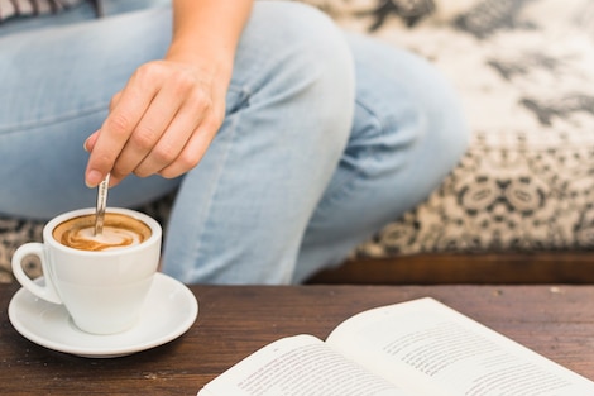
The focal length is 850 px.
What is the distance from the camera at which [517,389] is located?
0.62 m

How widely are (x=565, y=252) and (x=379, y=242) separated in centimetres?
29

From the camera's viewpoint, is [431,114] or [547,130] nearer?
[431,114]

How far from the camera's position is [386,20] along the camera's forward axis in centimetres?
161

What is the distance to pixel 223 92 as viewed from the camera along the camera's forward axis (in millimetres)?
785

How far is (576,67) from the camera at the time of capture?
1498 mm

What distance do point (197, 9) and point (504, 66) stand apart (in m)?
0.76

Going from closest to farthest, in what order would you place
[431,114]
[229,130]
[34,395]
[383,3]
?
[34,395], [229,130], [431,114], [383,3]

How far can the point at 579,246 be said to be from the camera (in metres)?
1.26

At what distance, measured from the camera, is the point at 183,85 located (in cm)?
70

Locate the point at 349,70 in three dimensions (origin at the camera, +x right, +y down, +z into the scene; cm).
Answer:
(6, -14, 93)

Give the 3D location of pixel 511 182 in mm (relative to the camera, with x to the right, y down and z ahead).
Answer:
(307, -22, 1212)

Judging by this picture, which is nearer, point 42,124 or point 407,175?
point 42,124

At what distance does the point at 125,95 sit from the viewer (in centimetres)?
67

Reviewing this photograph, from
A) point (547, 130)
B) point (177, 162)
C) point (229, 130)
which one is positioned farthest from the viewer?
point (547, 130)

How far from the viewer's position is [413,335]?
2.24 feet

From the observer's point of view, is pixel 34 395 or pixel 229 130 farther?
pixel 229 130

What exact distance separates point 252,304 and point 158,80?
20cm

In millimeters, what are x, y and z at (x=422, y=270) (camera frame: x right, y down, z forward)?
(187, 107, 1260)

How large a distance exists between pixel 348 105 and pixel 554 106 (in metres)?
0.53

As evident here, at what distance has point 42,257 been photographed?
2.16 feet

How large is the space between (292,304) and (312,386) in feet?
0.47

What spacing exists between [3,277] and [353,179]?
1.56ft
